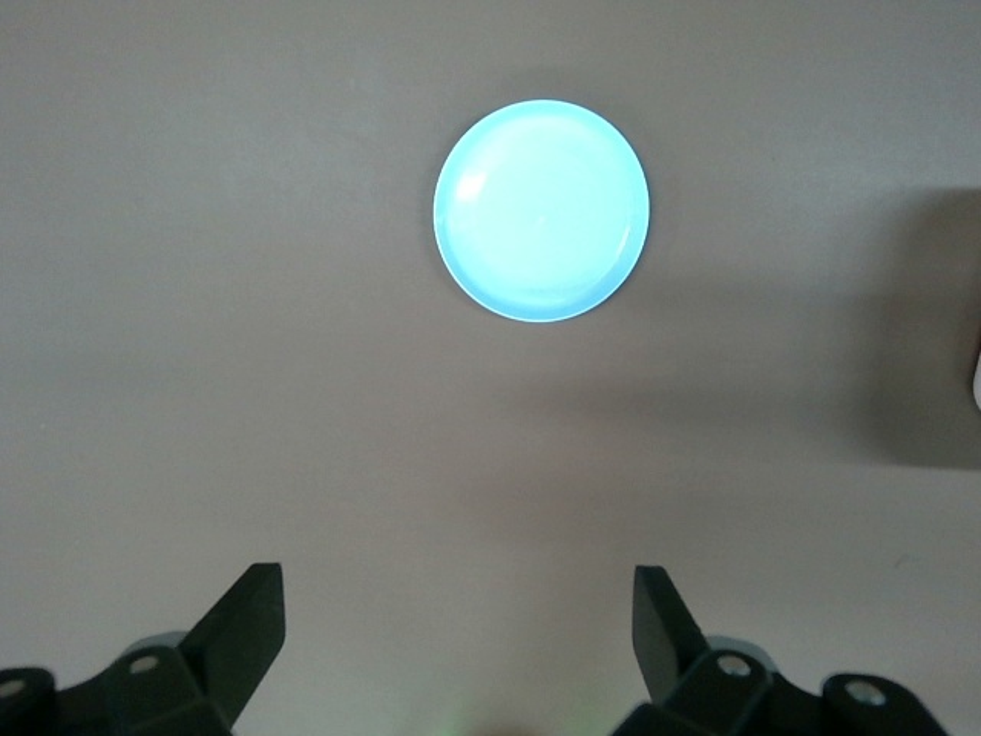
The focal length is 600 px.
width (the blue plate) = 7.4 in
